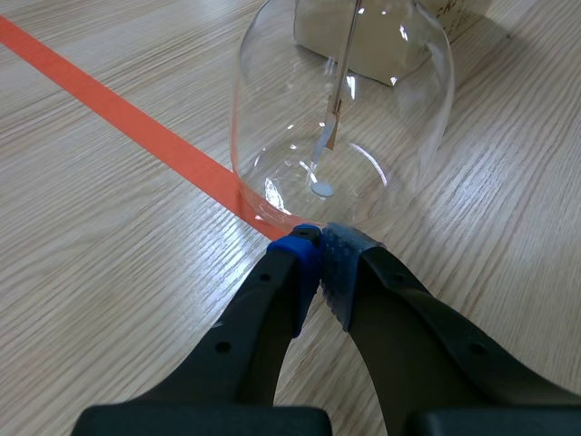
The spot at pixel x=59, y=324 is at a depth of 14.4 cm.
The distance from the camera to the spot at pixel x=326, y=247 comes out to 11.8 cm.
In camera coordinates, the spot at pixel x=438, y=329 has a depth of 7.0 cm.
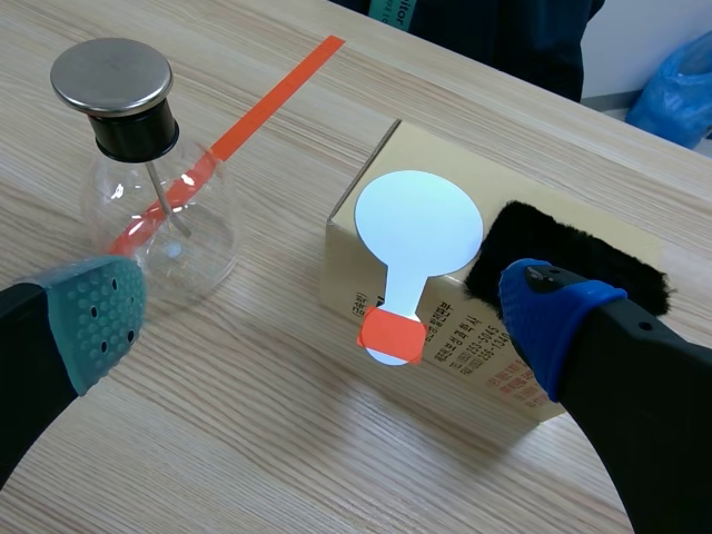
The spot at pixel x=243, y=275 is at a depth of 33.3 cm.
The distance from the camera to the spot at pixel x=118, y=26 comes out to 46.3 cm.
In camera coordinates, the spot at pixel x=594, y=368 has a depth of 8.1 cm.
